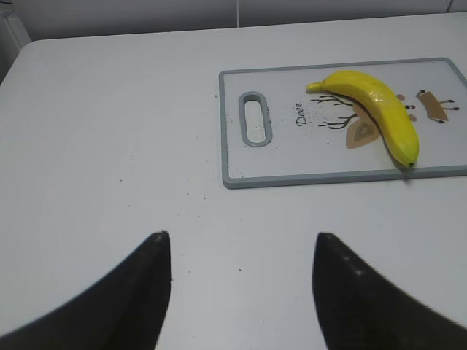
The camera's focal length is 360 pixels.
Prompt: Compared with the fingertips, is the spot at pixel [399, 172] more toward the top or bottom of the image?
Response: top

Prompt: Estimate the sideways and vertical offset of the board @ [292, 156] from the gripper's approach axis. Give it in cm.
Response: right: 6.6 centimetres and down: 7.3 centimetres

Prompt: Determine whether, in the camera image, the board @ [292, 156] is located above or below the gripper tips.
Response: above

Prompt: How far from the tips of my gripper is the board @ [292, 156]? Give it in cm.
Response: about 33.0 centimetres

